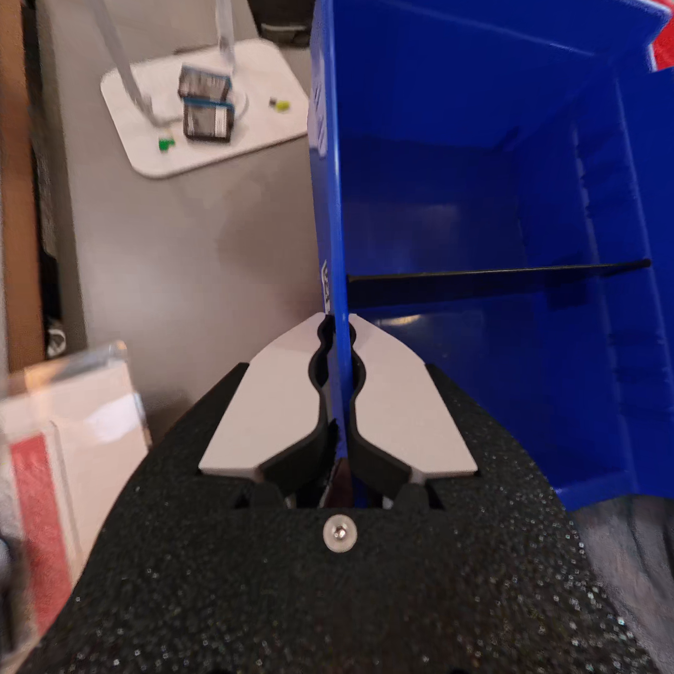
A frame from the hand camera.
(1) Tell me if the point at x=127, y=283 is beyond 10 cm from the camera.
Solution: yes
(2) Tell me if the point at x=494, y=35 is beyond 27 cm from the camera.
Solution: no
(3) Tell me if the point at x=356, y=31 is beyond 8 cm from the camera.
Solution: yes
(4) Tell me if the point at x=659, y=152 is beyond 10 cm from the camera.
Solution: yes
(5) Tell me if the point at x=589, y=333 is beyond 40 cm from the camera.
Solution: no
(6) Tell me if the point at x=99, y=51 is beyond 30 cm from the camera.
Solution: yes
